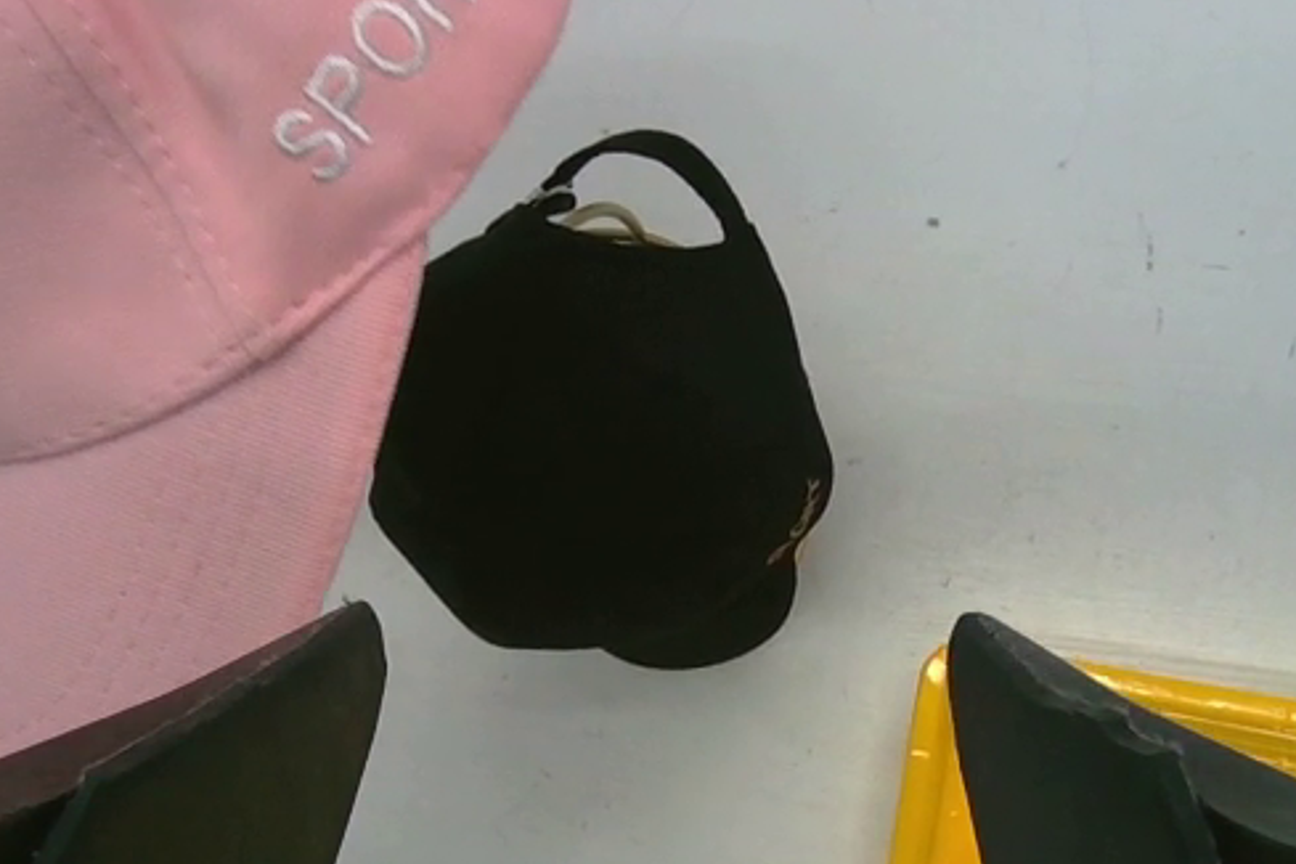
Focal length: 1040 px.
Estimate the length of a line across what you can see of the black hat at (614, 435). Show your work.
Physical size ≈ 18.9 cm
Edge pixels: (558, 649), (691, 144)
Size in pixels = sqrt((691 - 558)^2 + (649 - 144)^2) = 522 px
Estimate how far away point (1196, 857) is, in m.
0.08
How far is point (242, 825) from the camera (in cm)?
10.6
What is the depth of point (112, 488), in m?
0.16
